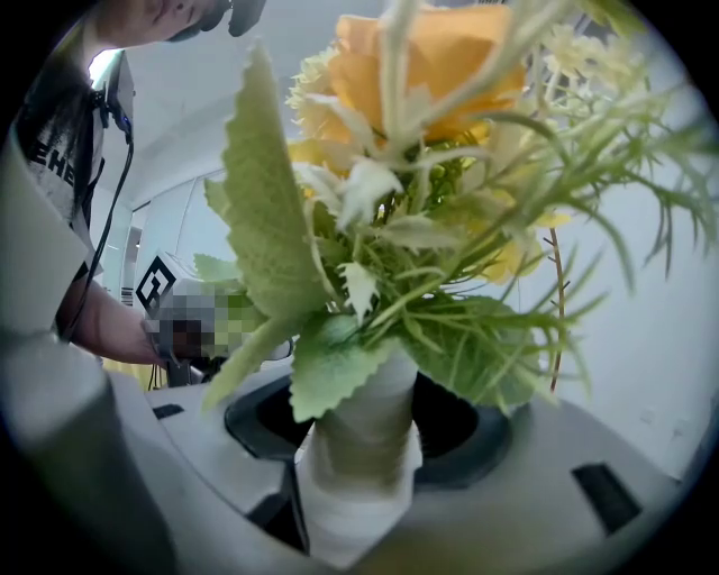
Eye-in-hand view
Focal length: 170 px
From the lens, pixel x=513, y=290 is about 106.6 centimetres away.
